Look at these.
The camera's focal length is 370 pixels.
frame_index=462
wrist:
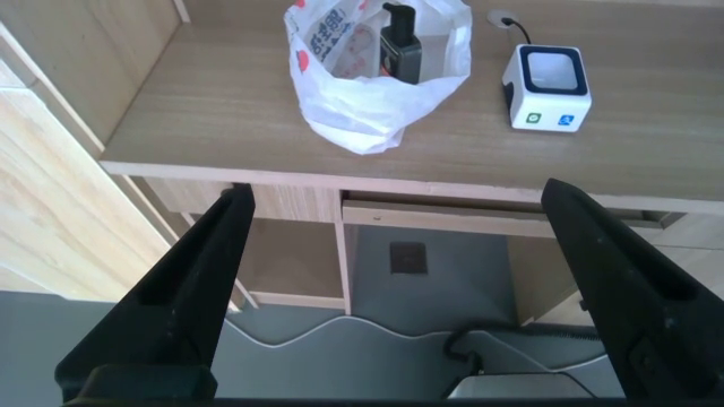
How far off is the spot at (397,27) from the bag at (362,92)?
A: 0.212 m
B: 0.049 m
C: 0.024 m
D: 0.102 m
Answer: D
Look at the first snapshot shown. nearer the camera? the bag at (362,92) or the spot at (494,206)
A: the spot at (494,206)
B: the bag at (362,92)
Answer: B
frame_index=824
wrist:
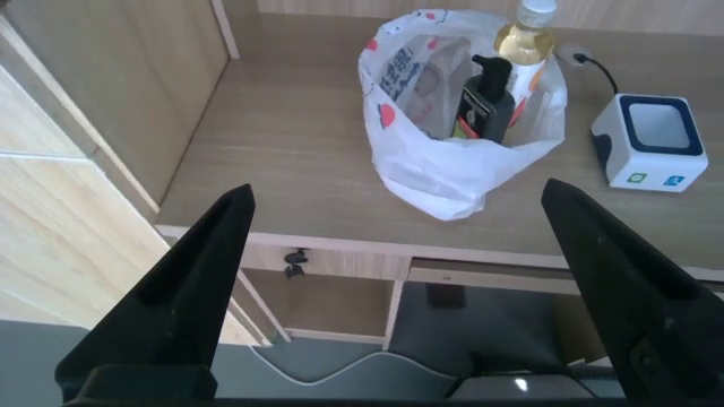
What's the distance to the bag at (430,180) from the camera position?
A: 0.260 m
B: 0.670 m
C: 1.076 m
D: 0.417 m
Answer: D
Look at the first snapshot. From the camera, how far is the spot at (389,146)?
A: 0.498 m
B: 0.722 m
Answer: A
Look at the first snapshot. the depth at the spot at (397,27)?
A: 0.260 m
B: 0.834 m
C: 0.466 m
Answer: C
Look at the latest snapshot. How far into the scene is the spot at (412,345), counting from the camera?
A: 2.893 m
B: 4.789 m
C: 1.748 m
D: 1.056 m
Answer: D
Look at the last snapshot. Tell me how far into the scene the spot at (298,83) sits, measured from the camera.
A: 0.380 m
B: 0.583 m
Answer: B
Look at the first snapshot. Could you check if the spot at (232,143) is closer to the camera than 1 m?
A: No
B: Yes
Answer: B
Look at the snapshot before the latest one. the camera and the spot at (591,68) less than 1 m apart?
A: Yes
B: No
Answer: A
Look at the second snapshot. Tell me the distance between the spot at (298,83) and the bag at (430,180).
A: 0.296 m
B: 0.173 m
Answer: A
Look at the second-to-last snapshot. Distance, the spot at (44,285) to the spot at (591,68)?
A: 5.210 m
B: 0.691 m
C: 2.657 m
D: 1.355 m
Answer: D
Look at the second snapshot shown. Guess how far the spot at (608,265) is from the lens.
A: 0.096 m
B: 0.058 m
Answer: A
